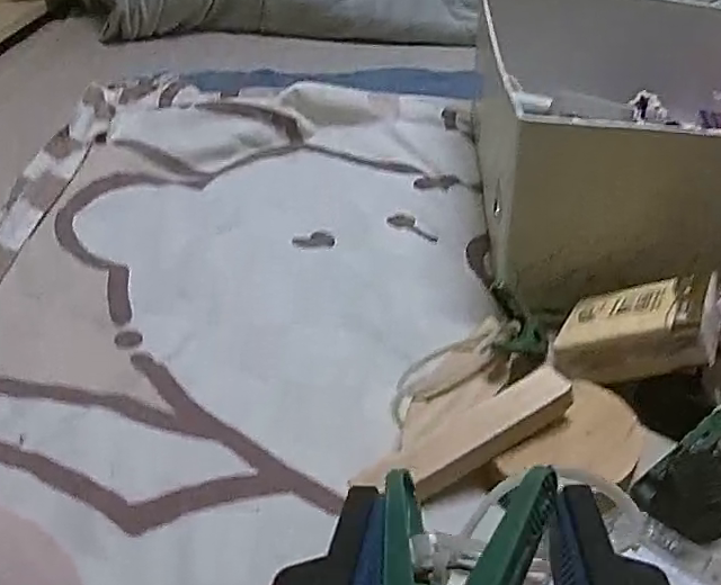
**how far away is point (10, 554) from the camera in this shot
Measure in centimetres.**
Close to 22.0 cm.

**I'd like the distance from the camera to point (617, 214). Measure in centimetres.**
I'd estimate 32.7 cm.

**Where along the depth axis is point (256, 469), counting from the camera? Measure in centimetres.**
Roughly 27.2 cm.

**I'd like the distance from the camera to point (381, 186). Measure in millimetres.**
I'd say 472 mm.

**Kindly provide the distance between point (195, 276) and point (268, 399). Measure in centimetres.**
That's roughly 10.4 cm.

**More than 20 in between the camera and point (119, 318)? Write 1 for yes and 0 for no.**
0

